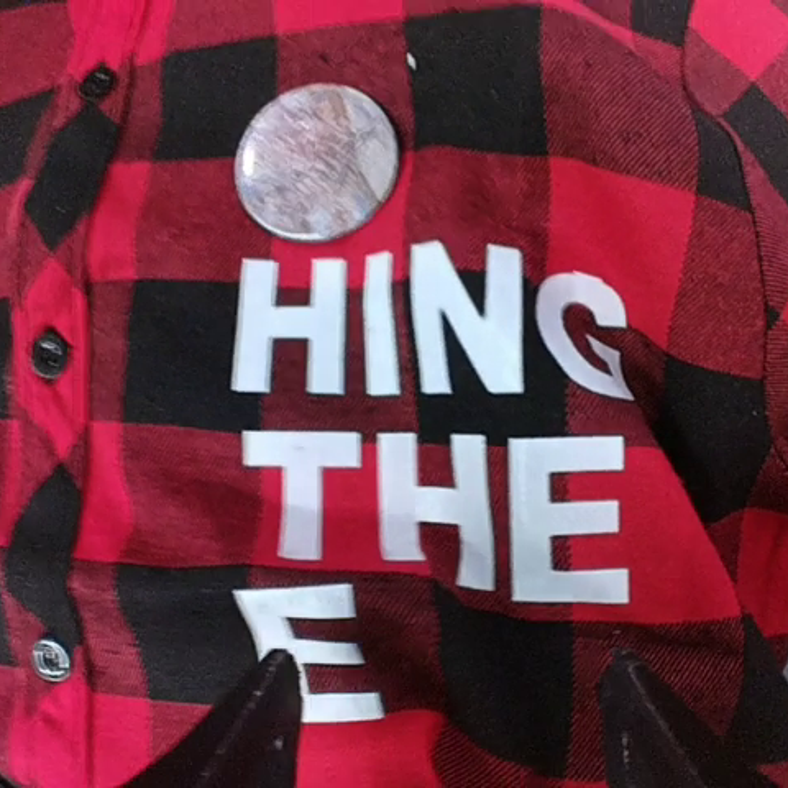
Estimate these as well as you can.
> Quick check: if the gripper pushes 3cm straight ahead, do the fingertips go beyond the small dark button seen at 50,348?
Nope
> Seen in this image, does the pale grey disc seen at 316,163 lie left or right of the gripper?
left
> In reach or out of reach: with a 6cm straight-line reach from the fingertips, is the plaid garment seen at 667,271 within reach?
Nope
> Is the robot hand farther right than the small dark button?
Yep
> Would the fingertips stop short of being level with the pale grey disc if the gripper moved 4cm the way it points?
Yep
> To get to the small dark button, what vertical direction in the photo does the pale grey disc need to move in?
down
